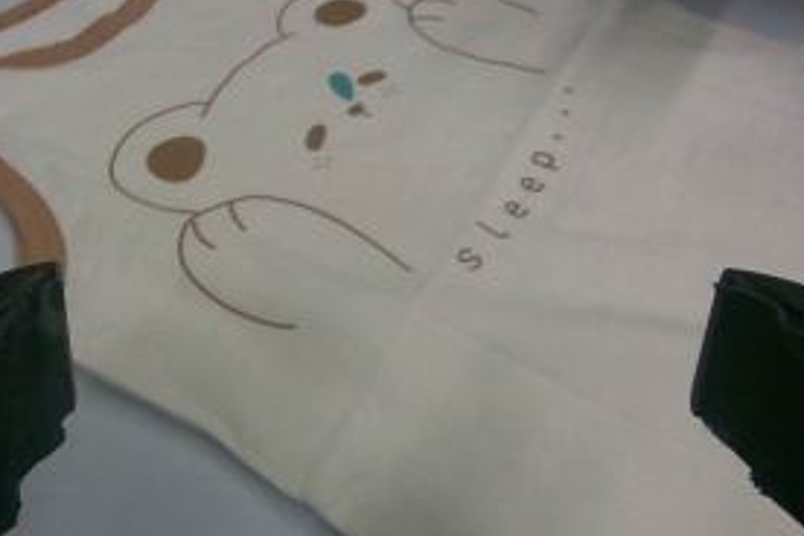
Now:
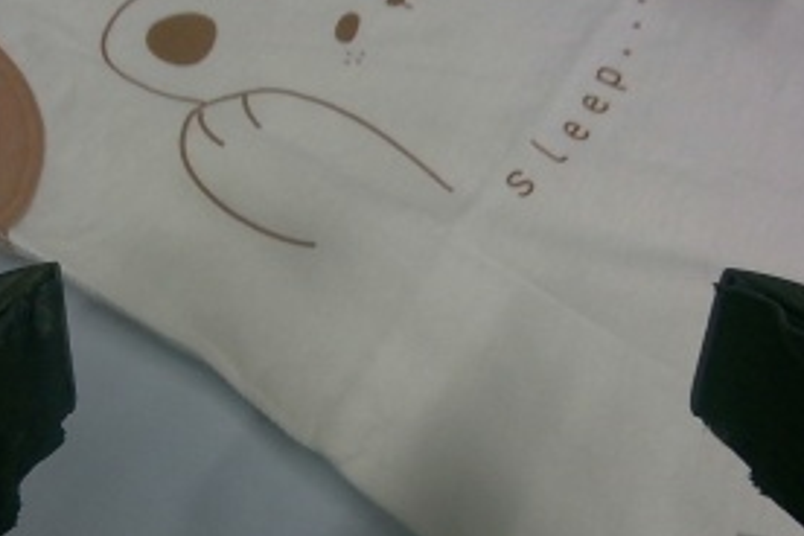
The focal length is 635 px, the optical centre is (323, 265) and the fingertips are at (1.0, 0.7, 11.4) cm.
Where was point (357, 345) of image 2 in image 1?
[334, 409]
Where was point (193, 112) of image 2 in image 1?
[188, 221]
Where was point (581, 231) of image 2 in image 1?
[524, 296]
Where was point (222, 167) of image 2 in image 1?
[215, 267]
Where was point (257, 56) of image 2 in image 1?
[241, 169]
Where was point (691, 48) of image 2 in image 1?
[614, 127]
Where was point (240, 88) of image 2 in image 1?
[227, 198]
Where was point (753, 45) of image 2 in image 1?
[666, 120]
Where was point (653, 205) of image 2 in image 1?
[587, 268]
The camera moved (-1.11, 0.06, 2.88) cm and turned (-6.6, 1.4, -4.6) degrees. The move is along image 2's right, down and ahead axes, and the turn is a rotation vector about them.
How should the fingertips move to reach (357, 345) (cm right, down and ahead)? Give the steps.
In image 1: (334, 409)
Lens distortion: small
With the camera's turn undone = (334, 409) rotated by (6.6, -1.4, 4.6) degrees = (310, 334)
Parallax in x = 310 − 357 = -47 px
Pixels from centre = 310 − 323 = -13 px
Depth = (focal length × move right − pixels from centre × move ahead) / parallax = (635 × (-1.11) − (-13) × 2.88) / (-47) = (-704.85 − (-37.44)) / (-47) = -667.41 / (-47) = 14.2 cm
Right of the camera = (x − centre x) × depth / focal length = (357 − 323) × 14.2 / 635 = 0.8 cm
Down from the camera = (y − centre y) × depth / focal length = (345 − 265) × 14.2 / 635 = 1.8 cm
Offset = (right, down, depth) − fingertips = (0.8, 1.8, 14.2) − (1.0, 0.7, 11.4) = (-0.2, 1.1, 2.8) cm
Between the fingers? no
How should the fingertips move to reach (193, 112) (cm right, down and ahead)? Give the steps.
In image 1: (188, 221)
Lens distortion: small
With the camera's turn undone = (188, 221) rotated by (6.6, -1.4, 4.6) degrees = (176, 135)
Parallax in y = 135 − 112 = 23 px
Pixels from centre = 135 − 265 = -130 px
Depth = (focal length × move down − pixels from centre × move ahead) / parallax = (635 × 0.06 − (-130) × 2.88) / 23 = (38.1 − (-374.4)) / 23 = 412.5 / 23 = 17.9 cm
Right of the camera = (x − centre x) × depth / focal length = (193 − 323) × 17.9 / 635 = -3.7 cm
Down from the camera = (y − centre y) × depth / focal length = (112 − 265) × 17.9 / 635 = -4.3 cm
Offset = (right, down, depth) − fingertips = (-3.7, -4.3, 17.9) − (1.0, 0.7, 11.4) = (-4.7, -5.0, 6.5) cm
Between the fingers? no
